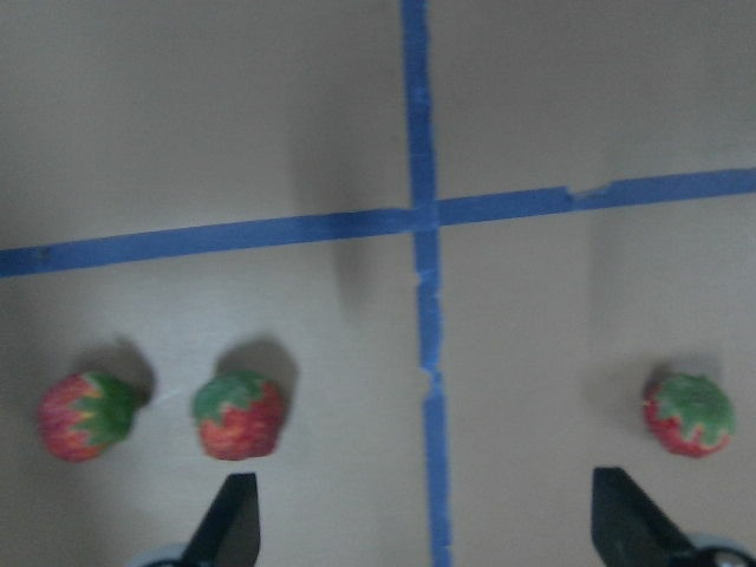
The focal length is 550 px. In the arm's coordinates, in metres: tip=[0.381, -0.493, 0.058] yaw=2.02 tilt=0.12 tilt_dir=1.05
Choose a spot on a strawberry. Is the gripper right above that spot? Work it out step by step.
Strawberry: at (238, 410)
Spot straight below the gripper: (400, 397)
Gap right in the image ≈ -0.059 m
Gap up in the image ≈ 0.009 m (as if seen from straight overhead; perspective puts the point's pixel below the landing spot)
Image right, in the arm's axes = (cos(yaw), sin(yaw)) = (cos(2.02), sin(2.02)) = (-0.434, 0.901)
Image up, in the arm's axes = (-sin(yaw), cos(yaw)) = (-0.901, -0.434)
Move = gap right × image right + gap up × image up = -0.059 × (-0.434, 0.901) + 0.009 × (-0.901, -0.434) = (0.017, -0.057) m
New position = tip + move = (0.381, -0.493) + (0.017, -0.057) = (0.398, -0.550) m
Distance to move = √(0.017² + (-0.057)²) = 0.059 m
Lined up (within 0.02 m)? 0.059 ≥ 0.02, so no
